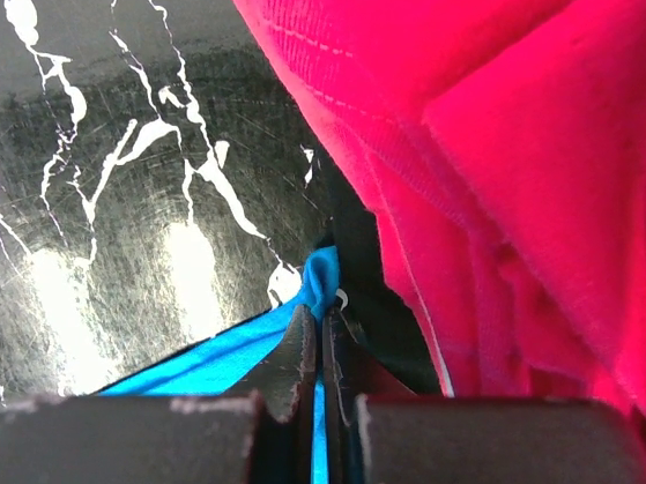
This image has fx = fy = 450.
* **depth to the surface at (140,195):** 143 millimetres
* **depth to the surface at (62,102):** 136 millimetres
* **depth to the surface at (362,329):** 152 millimetres
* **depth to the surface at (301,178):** 139 millimetres
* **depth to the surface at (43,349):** 162 millimetres
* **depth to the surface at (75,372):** 164 millimetres
